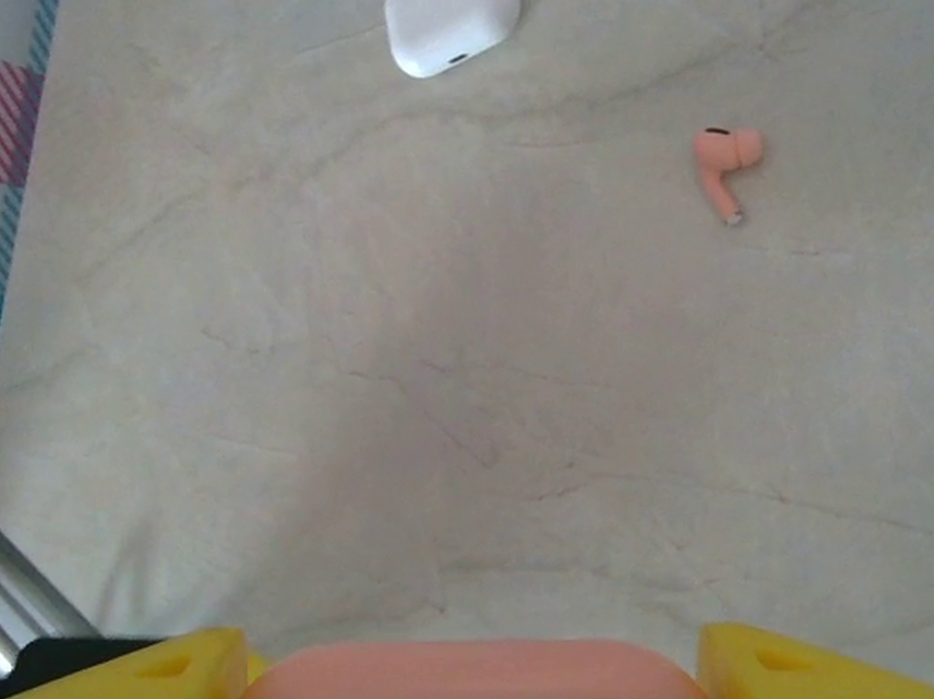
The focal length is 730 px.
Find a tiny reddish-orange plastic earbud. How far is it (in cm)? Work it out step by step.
Position in the image: (720, 150)
Edges: (729, 130), (729, 224)
Size in the image = 224 − 130 = 94 px
Actual size ≈ 3.0 cm
Depth = focal length × actual size ÷ size in the image = 730 × 3.0 ÷ 94 = 23.3 cm
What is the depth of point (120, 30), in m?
0.445
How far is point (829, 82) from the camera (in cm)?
22.9
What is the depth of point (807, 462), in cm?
23.3
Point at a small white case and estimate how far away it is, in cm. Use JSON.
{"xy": [455, 4], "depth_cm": 28.4}
